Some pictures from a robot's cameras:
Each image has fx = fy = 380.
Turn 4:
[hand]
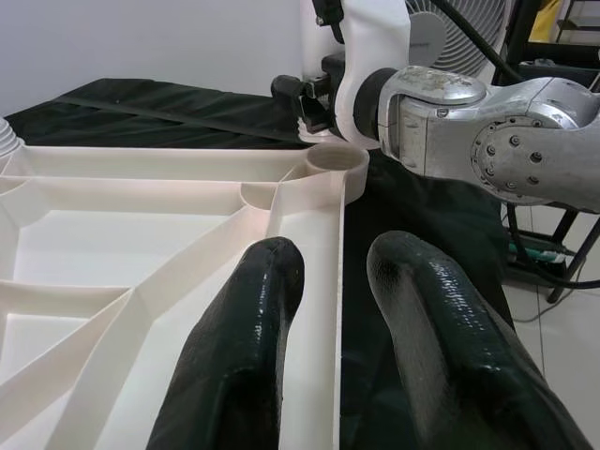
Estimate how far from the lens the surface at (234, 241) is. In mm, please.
256 millimetres
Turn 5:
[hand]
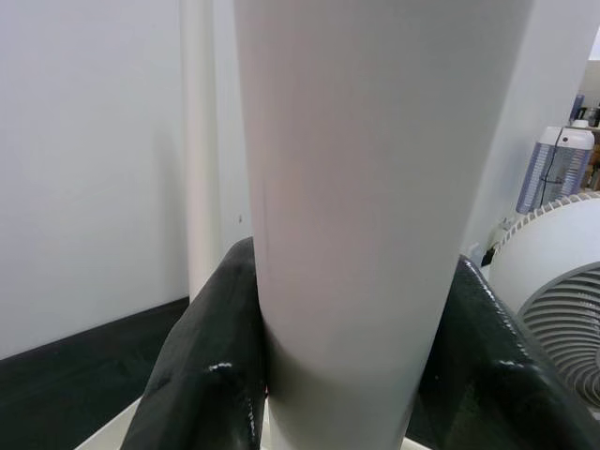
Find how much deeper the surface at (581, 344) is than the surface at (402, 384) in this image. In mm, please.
331 millimetres
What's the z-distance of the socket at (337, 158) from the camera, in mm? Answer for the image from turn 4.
307 millimetres
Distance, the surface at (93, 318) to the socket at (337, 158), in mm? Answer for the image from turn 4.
207 millimetres
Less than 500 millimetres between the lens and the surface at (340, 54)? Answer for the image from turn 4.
Yes
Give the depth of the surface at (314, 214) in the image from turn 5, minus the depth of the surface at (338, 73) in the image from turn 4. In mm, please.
-200 millimetres
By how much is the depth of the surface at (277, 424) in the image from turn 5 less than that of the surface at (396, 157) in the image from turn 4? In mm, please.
159 millimetres
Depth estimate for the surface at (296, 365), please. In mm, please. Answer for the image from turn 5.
62 millimetres
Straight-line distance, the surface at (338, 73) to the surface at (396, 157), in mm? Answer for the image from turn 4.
71 millimetres
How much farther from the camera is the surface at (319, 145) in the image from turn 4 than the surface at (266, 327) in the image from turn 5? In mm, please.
241 millimetres
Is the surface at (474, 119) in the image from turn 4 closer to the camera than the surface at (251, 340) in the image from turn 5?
No
